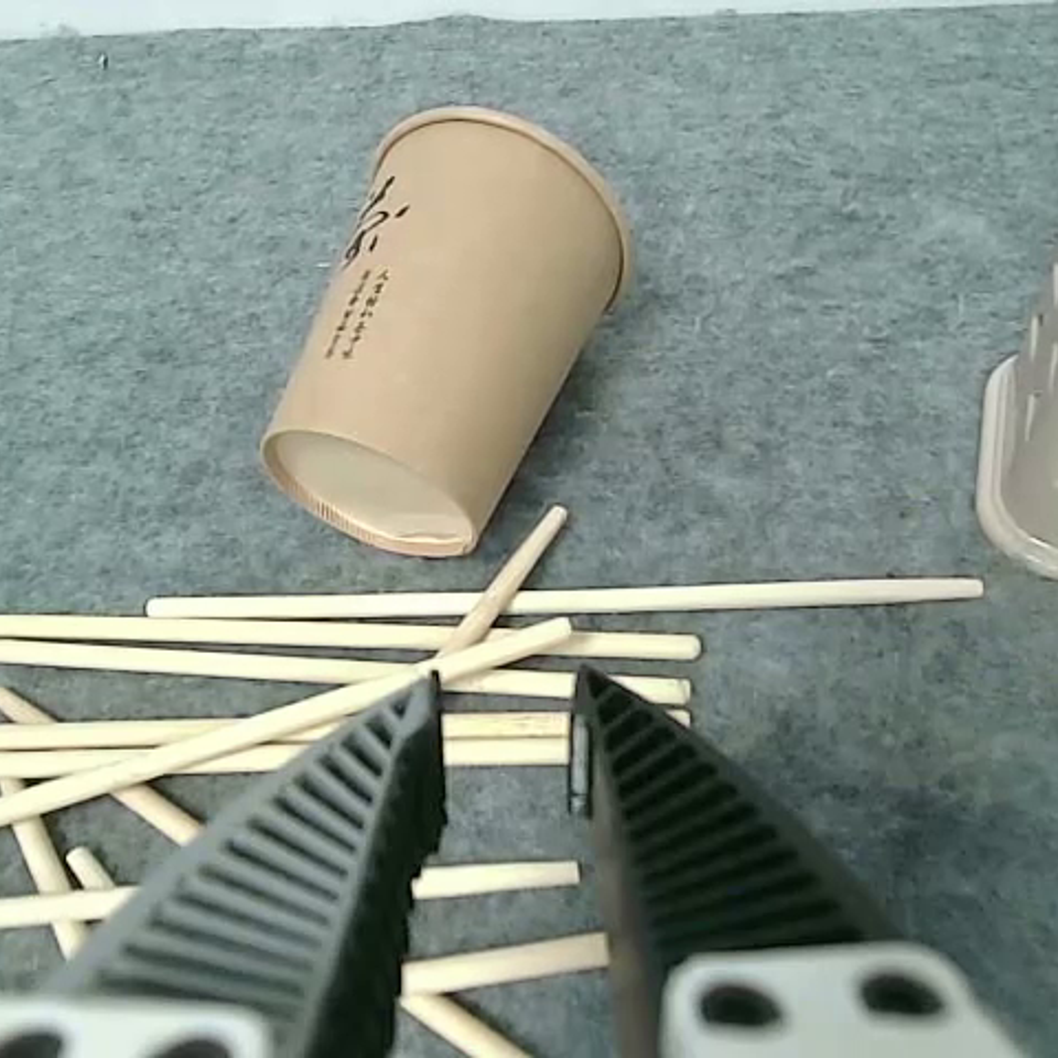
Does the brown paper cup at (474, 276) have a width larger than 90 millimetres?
no
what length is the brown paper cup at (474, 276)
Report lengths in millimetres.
100 millimetres
